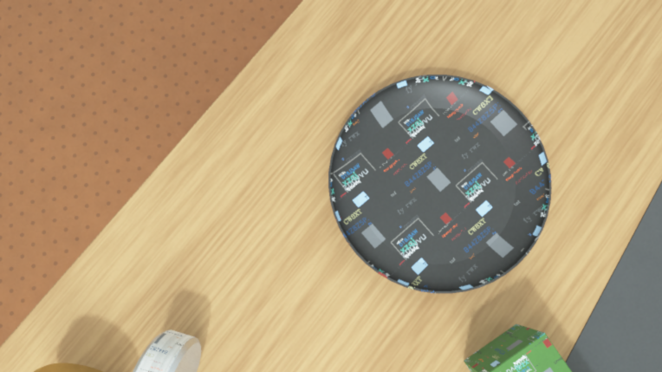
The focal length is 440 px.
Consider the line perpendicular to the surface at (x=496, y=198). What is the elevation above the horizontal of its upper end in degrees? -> 90°
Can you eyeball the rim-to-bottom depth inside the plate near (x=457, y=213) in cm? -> 2.3cm
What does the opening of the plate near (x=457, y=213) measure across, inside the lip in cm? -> 24.1cm
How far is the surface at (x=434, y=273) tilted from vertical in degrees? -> 62°
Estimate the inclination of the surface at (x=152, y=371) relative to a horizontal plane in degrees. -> 18°
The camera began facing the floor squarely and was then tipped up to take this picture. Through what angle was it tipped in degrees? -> 12°
